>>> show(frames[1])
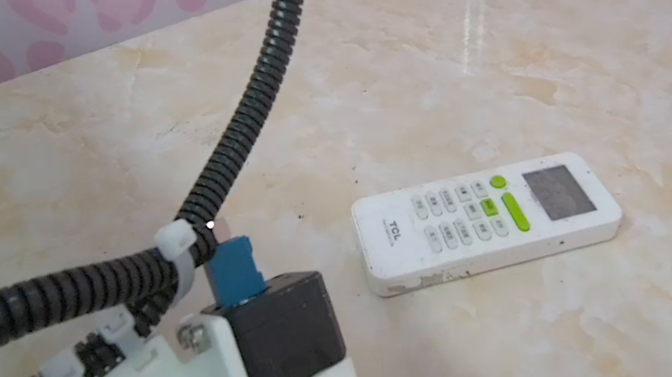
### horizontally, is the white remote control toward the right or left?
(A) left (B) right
B

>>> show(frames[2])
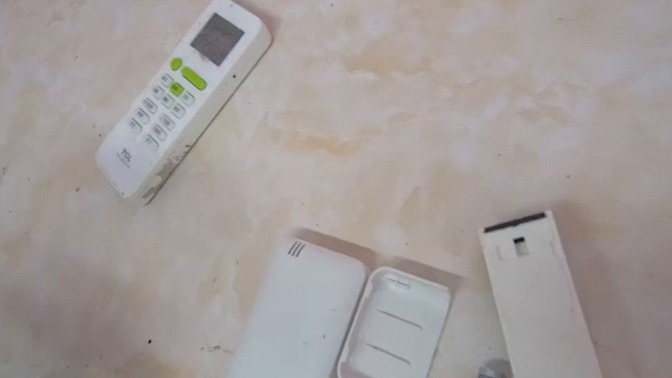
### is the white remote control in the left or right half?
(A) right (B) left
B

